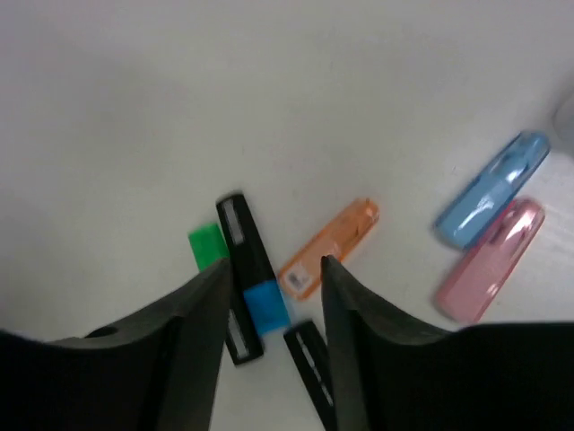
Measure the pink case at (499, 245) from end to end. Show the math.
Physical size ≈ 8.6 cm
Opposite edges: (450, 316), (531, 200)
Apparent size = √((531 - 450)² + (316 - 200)²) = 141 px
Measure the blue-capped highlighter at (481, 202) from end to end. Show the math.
Physical size ≈ 8.9 cm
Opposite edges: (447, 240), (546, 135)
Apparent size = √((546 - 447)² + (240 - 135)²) = 144 px
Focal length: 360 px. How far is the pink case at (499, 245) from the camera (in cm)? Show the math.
Depth = focal length × physical size / apparent size = 360 × 8.6 / 141 = 22.0 cm
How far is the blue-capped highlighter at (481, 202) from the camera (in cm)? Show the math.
Depth = focal length × physical size / apparent size = 360 × 8.9 / 144 = 22.2 cm
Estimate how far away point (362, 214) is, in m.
0.238
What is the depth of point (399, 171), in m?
0.246
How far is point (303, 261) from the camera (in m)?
0.244
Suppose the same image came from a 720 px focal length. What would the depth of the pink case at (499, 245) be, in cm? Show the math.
Depth = focal length × physical size / apparent size = 720 × 8.6 / 141 = 43.9 cm
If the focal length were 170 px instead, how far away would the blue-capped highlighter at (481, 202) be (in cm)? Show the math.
Depth = focal length × physical size / apparent size = 170 × 8.9 / 144 = 10.5 cm
